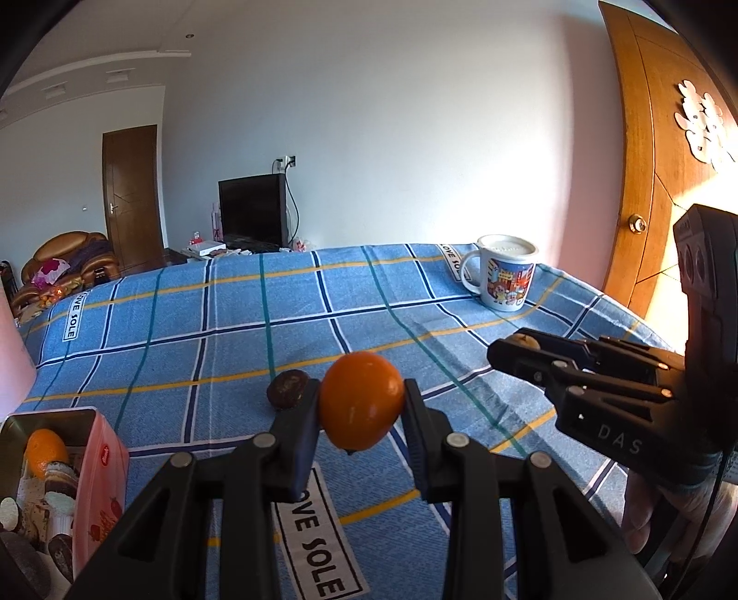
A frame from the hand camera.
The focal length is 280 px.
Ranking the spot at <367, 141> and the TV at <252, 212> by distance from the camera, which comes out farther?
A: the TV at <252, 212> B: the spot at <367, 141>

A

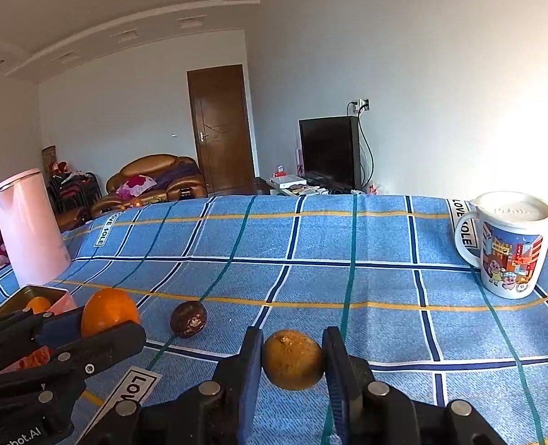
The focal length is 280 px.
Ranking the cloth at <234, 327> and the spot at <181, 36> by distance from the camera, which comes out farther?
A: the spot at <181, 36> B: the cloth at <234, 327>

A

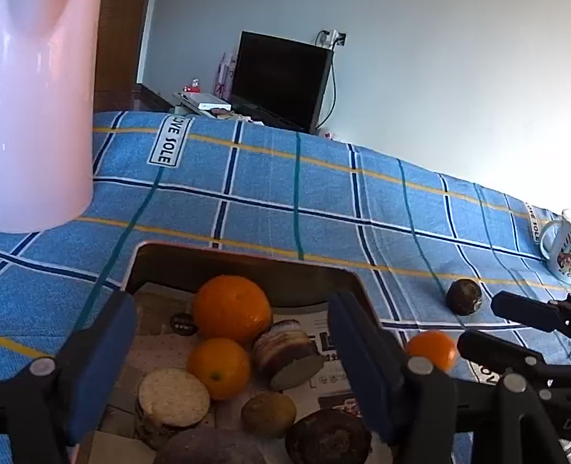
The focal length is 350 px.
Ranking the spot at <126, 303> and the tall pink kettle at <30, 101> by distance from the camera, which comes out farther?
A: the spot at <126, 303> B: the tall pink kettle at <30, 101>

B

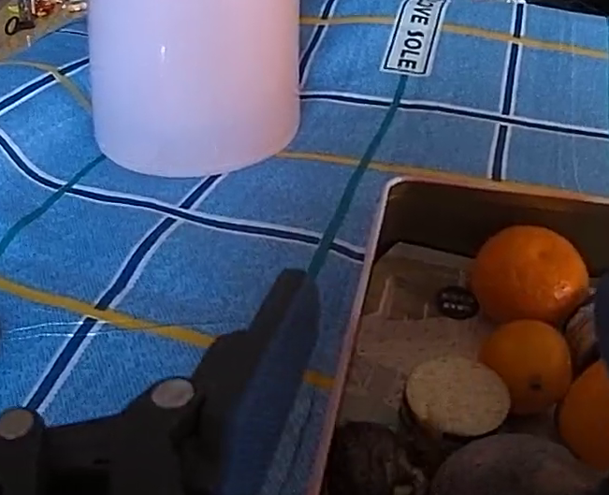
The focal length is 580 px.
Ranking the tall pink kettle at <195, 1> and the metal tray at <545, 202> by distance from the camera, which comes out farther?
A: the tall pink kettle B: the metal tray

A

